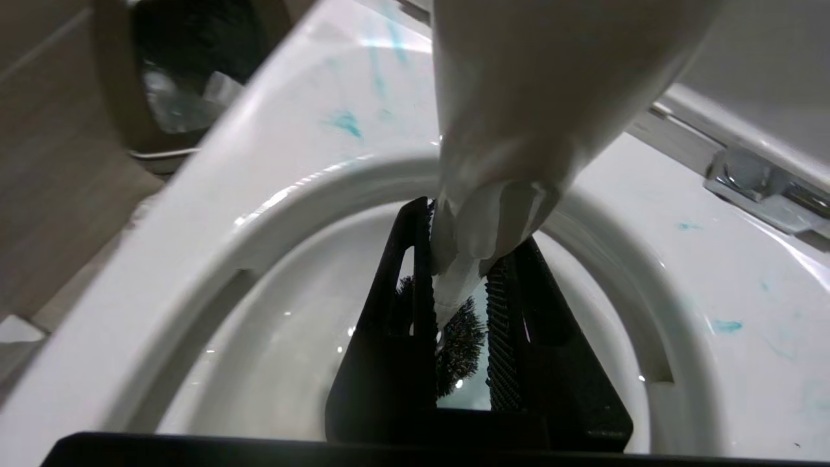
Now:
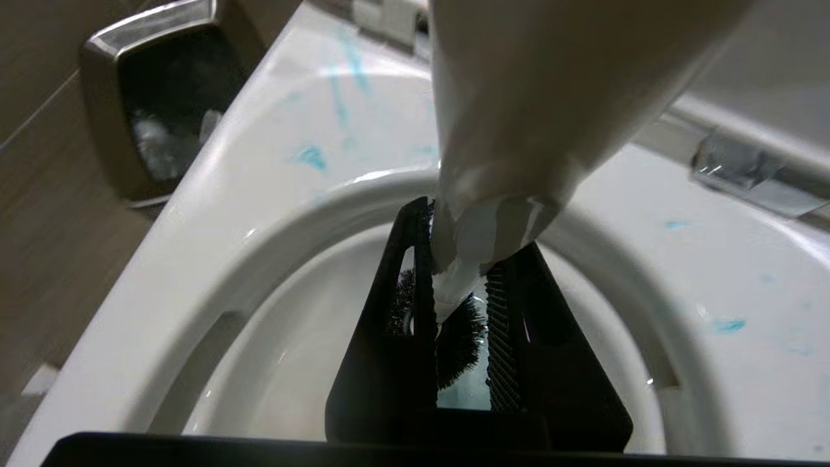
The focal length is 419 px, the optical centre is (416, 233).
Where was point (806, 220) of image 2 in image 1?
[804, 238]
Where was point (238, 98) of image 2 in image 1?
[271, 57]
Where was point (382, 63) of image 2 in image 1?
[425, 39]
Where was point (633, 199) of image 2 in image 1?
[650, 200]
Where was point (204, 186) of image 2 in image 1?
[234, 139]
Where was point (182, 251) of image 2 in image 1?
[207, 201]
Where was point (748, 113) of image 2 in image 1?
[771, 129]
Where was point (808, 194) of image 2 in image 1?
[811, 213]
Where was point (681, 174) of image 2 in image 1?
[695, 181]
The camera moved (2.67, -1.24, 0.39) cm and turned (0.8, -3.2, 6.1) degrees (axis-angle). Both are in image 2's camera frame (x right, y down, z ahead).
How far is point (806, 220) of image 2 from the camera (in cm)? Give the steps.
Same point in image 1: (804, 238)
Lens distortion: small
Corrected for the turn = (804, 238) rotated by (-0.8, 3.2, -6.1) degrees = (848, 199)
Disparity in x = 848 − 806 = 42 px
Pixels from centre = 848 − 416 = 432 px
Depth = (focal length × move right − pixels from centre × move ahead) / disparity = (419 × 2.67 − 432 × 0.39) / 42 = (1118.73 − 168.48) / 42 = 950.25 / 42 = 22.6 cm
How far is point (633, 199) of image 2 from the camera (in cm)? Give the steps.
Same point in image 1: (650, 200)
Lens distortion: small
Corrected for the turn = (650, 200) rotated by (-0.8, 3.2, -6.1) degrees = (677, 178)
Disparity in x = 677 − 633 = 44 px
Pixels from centre = 677 − 416 = 261 px
Depth = (focal length × move right − pixels from centre × move ahead) / disparity = (419 × 2.67 − 261 × 0.39) / 44 = (1118.73 − 101.79) / 44 = 1016.94 / 44 = 23.1 cm
